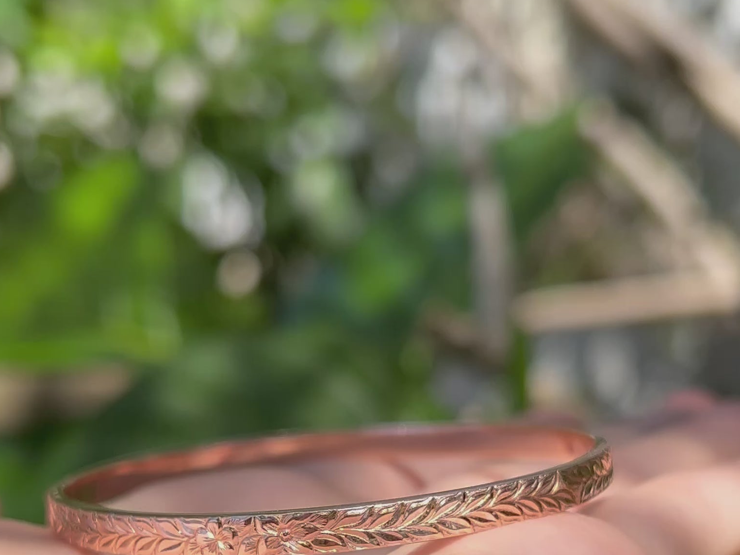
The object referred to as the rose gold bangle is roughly 7.0 centimeters long.
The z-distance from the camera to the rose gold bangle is 17.9 centimeters.
